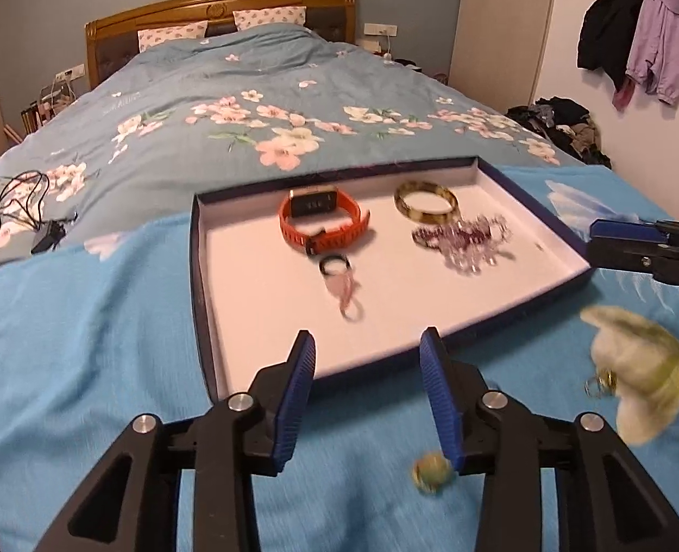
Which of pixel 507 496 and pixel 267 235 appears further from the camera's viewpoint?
pixel 267 235

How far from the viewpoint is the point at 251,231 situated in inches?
10.69

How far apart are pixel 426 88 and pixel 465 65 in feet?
5.084

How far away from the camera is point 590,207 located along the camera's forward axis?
334 mm

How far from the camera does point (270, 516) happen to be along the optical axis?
12.6 cm

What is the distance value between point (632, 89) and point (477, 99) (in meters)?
1.278

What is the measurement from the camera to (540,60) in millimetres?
1409

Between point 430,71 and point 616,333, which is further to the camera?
point 430,71

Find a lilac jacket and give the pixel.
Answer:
[658, 32]

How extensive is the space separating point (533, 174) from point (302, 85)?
0.871m

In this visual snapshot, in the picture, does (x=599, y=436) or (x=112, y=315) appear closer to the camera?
(x=599, y=436)

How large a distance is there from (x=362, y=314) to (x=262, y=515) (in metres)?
0.137

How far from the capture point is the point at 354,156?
20.45 inches

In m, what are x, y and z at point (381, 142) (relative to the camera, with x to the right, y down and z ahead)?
(0.077, -0.250, 0.588)

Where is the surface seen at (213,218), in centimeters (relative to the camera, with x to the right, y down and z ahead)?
(-10.9, -4.8, 27.2)

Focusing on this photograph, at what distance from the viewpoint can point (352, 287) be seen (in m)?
0.231

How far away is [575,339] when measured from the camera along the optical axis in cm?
19.9

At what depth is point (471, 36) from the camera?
6.115 ft

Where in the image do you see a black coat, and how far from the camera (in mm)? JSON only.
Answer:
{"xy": [607, 25], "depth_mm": 812}
